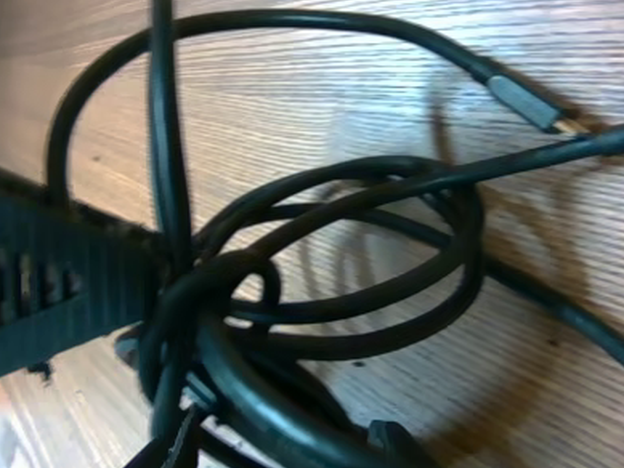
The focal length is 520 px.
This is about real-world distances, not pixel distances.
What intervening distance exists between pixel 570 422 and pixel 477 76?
103 millimetres

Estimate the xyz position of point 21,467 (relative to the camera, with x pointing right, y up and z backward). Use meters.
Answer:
(-0.255, -0.205, -0.434)

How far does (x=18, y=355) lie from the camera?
3.97 inches

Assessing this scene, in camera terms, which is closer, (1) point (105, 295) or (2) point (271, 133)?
(1) point (105, 295)

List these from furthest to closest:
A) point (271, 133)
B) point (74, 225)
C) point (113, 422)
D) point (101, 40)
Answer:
1. point (101, 40)
2. point (113, 422)
3. point (271, 133)
4. point (74, 225)

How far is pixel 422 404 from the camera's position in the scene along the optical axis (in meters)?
0.167

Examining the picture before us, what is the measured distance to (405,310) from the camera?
17.5cm

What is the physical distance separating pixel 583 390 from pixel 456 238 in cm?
5.1

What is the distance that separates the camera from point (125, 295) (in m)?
0.104

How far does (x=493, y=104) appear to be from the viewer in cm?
16.1

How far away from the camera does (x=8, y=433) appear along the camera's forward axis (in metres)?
0.467

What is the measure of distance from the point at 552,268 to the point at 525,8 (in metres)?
0.076

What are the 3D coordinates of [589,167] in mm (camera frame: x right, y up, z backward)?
(73, 17, -140)

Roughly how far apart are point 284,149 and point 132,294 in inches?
5.24

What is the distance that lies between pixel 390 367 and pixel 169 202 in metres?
0.103

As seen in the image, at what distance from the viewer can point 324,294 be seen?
20.1cm

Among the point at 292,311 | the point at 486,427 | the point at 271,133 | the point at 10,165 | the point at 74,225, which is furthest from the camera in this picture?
the point at 10,165

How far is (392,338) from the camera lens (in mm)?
132

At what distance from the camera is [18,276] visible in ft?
0.332

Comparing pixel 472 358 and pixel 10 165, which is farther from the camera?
pixel 10 165

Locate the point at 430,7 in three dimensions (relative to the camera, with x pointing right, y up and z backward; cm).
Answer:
(4.0, 7.7, -18.0)

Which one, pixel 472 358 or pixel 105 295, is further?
pixel 472 358
